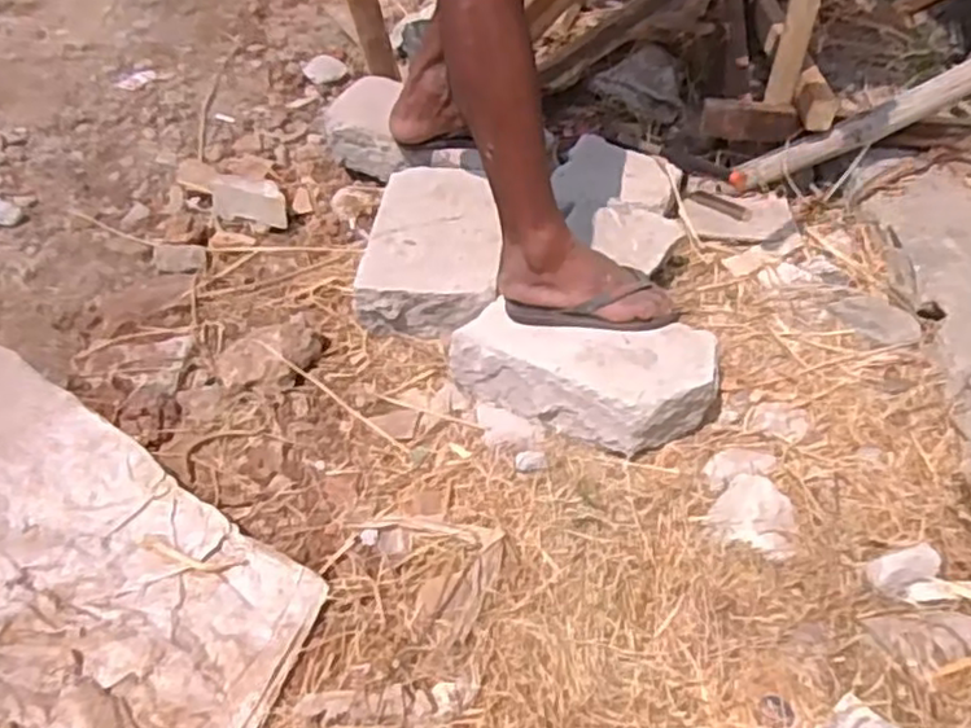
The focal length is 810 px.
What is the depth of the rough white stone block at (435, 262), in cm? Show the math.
Opposite edges: (426, 167), (426, 338)
True size ≈ 26.2 cm
Size in the image = 338 − 167 = 171 px
Depth = focal length × true size / size in the image = 810 × 26.2 / 171 = 124.1 cm
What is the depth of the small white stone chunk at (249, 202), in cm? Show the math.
Opposite edges: (211, 197), (287, 206)
True size ≈ 13.1 cm
Size in the image = √((287 − 211)² + (206 − 197)²) = 77 px
Depth = focal length × true size / size in the image = 810 × 13.1 / 77 = 137.8 cm
